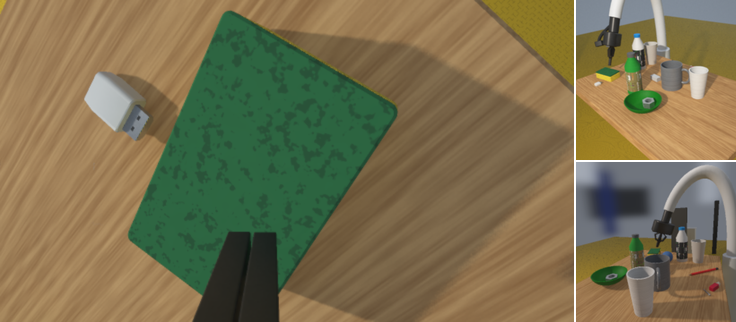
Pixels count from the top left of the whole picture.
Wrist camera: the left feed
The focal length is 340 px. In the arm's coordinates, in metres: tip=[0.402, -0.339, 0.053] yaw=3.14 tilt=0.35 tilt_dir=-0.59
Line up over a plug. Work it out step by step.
Plug: at (118, 105)
Spot straight below the gripper: (279, 217)
Error right in the image ≈ -0.082 m
Error up in the image ≈ 0.035 m
Image right, in the arm's axes = (cos(yaw), sin(yaw)) = (cos(3.14), sin(3.14)) = (-1.000, 0.002)
Image up, in the arm's axes = (-sin(yaw), cos(yaw)) = (-0.002, -1.000)
Move = error right * image right + error up * image up = -0.082 * (-1.000, 0.002) + 0.035 * (-0.002, -1.000) = (0.082, -0.035) m
New position = tip + move = (0.402, -0.339) + (0.082, -0.035) = (0.484, -0.374) m
Distance to move = sqrt(0.082^2 + (-0.035)^2) = 0.089 m
Lined up before the move (within 0.02 m)? 0.089 >= 0.02, so no
